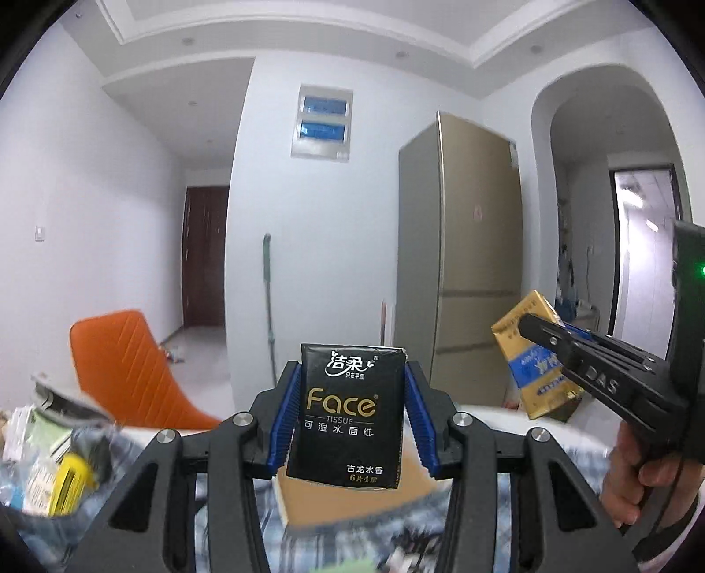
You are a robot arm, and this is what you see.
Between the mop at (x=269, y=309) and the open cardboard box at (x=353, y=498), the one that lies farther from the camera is the mop.
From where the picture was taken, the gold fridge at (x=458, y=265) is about 43 inches away.
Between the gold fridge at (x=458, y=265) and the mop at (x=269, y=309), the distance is 38 inches.
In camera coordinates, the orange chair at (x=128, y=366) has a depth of 25 inches.
